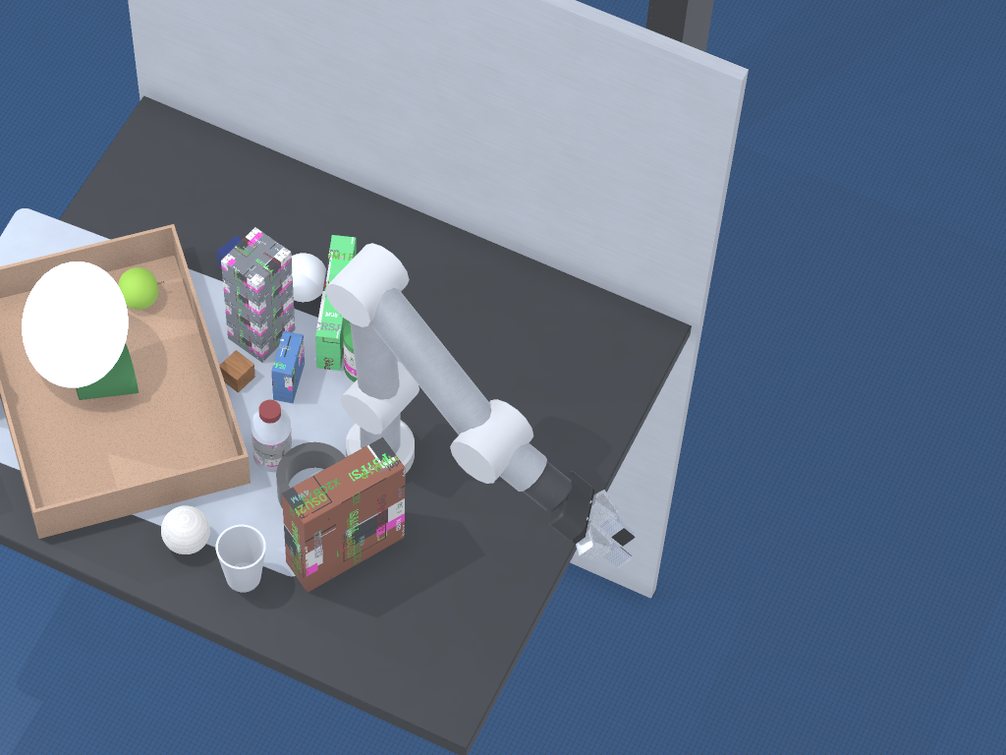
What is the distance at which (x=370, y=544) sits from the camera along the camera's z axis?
154.51 inches

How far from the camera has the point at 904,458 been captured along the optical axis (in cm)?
507.8

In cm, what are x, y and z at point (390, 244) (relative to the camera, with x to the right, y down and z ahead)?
(-16.5, -19.5, 422.3)

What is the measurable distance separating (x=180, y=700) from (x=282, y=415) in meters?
1.004

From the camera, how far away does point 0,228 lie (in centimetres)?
526.0

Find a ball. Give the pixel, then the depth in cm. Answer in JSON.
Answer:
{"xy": [185, 530], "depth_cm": 389.6}

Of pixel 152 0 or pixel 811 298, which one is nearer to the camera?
pixel 152 0

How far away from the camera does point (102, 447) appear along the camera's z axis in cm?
402.6

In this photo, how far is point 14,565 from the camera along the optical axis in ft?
16.102

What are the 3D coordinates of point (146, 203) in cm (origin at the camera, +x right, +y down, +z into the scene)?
(-52.4, -25.7, 424.5)

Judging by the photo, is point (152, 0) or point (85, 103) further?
point (85, 103)

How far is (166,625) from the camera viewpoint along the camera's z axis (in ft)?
15.945

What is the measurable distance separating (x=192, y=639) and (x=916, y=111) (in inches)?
68.04

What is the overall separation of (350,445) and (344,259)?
0.920 feet

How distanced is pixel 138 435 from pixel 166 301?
22.4cm

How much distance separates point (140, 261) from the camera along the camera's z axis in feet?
13.714

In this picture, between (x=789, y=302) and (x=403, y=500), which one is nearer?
(x=403, y=500)

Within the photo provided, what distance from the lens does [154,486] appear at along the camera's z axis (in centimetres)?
393.1
